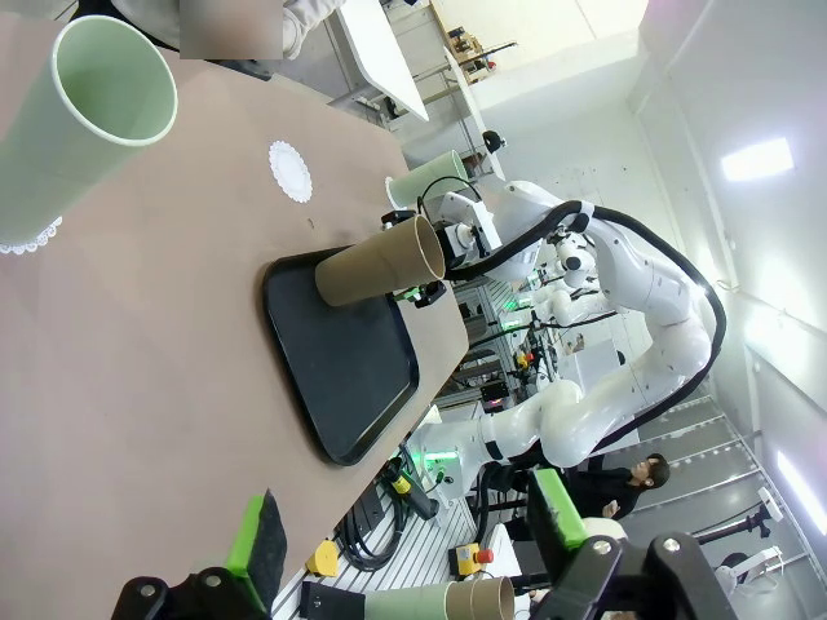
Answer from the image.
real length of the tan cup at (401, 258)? 16.8 cm
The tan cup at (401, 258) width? 6.9 cm
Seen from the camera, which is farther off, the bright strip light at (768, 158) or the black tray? The bright strip light
